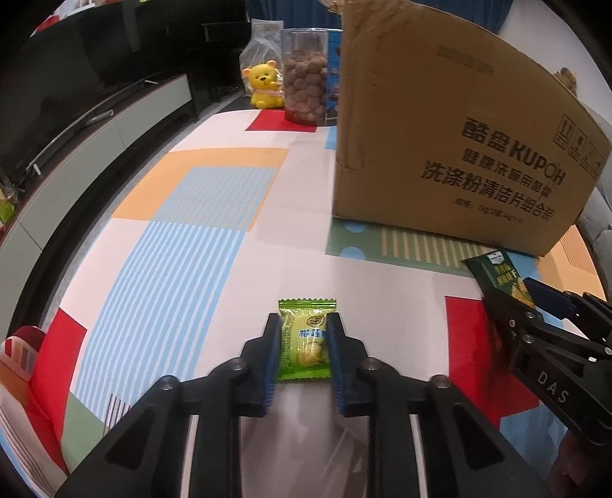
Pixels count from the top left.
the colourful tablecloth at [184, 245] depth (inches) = 6.4
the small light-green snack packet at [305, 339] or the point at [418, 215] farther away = point at [418, 215]
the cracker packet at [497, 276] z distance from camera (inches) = 5.1
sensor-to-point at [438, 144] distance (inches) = 4.0
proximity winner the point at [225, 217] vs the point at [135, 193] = point at [225, 217]
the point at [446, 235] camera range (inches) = 6.5
